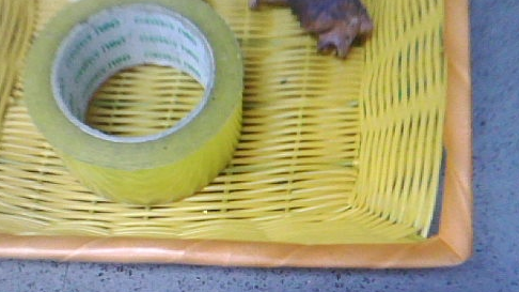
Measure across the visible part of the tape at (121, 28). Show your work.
Real size ≈ 10.7 cm
Edge pixels: (26, 88), (240, 100)
Apparent size = √((240 - 26)² + (100 - 88)²) = 214 px
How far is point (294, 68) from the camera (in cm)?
32.9
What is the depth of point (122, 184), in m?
0.265
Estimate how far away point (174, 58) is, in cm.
31.3
